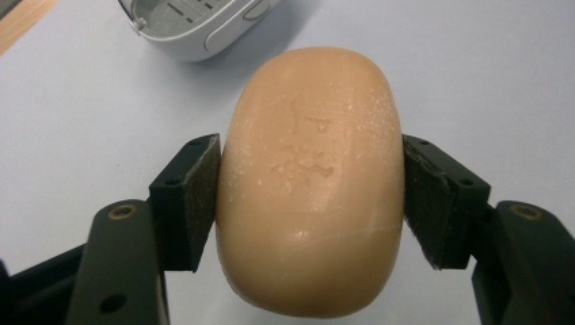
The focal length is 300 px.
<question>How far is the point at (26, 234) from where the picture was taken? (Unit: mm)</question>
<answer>212 millimetres, roughly.</answer>
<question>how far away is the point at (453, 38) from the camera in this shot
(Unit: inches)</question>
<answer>Estimated at 8.6 inches.</answer>
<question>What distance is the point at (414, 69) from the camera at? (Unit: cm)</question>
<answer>The depth is 21.5 centimetres.</answer>
